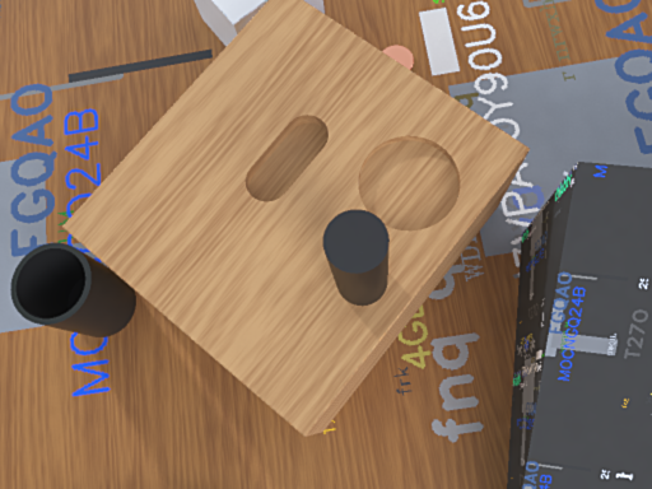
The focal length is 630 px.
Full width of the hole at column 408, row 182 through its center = 39 mm
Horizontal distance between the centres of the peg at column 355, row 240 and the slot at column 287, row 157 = 58 mm
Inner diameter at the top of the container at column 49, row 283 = 31 mm
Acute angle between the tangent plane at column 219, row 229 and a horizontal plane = 0 degrees
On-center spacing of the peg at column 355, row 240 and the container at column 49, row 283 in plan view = 132 mm
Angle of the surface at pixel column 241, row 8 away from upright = 89 degrees
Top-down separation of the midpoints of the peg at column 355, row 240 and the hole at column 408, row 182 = 43 mm
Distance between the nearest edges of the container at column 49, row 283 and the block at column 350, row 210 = 5 mm
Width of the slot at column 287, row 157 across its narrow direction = 18 mm
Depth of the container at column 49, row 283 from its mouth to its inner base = 44 mm
